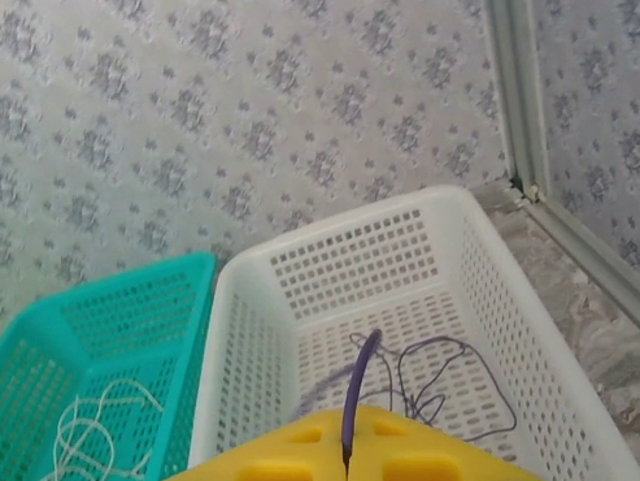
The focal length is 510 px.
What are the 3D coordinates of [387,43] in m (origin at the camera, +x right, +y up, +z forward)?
(0.077, 0.223, 0.571)

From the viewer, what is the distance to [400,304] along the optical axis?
0.538 m

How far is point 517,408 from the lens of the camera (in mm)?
389

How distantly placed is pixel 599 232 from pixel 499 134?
177 mm

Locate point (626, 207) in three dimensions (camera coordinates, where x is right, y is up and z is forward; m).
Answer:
(0.314, 0.034, 0.503)

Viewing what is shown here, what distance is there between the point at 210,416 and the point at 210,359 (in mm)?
56

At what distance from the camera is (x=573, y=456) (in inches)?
12.00

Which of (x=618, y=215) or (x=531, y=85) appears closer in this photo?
(x=618, y=215)

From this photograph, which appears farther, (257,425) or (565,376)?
(257,425)

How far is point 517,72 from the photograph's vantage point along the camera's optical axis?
1.926 feet

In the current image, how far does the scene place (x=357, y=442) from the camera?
0.076m

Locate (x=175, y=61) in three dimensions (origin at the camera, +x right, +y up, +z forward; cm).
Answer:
(-15.4, 19.1, 54.6)

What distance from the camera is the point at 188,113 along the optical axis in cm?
57.8

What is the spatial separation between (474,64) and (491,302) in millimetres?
318

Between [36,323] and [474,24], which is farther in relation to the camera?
[36,323]

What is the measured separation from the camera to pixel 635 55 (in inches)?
15.99

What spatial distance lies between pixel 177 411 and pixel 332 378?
0.156 metres

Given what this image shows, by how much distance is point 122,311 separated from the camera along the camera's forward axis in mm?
605

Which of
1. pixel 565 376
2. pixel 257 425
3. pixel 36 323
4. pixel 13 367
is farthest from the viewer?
pixel 36 323

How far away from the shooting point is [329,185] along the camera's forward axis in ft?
2.149

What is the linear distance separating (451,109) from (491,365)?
333 millimetres

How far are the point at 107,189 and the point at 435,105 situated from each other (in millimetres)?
409

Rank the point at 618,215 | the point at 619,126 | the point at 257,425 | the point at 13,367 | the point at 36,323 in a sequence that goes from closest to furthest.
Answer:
1. the point at 257,425
2. the point at 619,126
3. the point at 618,215
4. the point at 13,367
5. the point at 36,323
